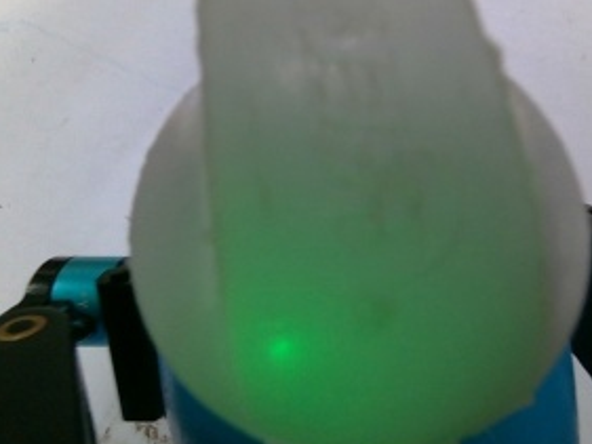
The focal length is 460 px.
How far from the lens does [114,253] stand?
0.240 meters

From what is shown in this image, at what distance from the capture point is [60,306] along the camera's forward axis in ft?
0.293

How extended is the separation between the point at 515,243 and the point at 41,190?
0.250 meters

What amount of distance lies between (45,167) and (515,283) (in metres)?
0.257

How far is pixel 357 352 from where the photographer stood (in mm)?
70

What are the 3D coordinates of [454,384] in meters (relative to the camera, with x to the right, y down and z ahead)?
(0.025, 0.026, 0.071)

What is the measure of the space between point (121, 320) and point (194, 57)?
22.4cm

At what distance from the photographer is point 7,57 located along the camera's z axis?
0.290 m

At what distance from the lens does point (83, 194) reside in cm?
25.3

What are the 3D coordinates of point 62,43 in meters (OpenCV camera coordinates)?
(-0.142, -0.110, 0.290)

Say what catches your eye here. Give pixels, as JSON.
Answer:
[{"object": "white cap", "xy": [352, 173]}]

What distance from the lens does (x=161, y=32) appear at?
285mm

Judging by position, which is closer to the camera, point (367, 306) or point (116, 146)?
point (367, 306)

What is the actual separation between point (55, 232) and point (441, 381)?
23.0 centimetres

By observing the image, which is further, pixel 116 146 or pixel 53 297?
pixel 116 146

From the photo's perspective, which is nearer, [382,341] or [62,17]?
[382,341]

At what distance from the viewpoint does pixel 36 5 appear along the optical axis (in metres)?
0.302

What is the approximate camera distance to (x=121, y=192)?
0.251 meters
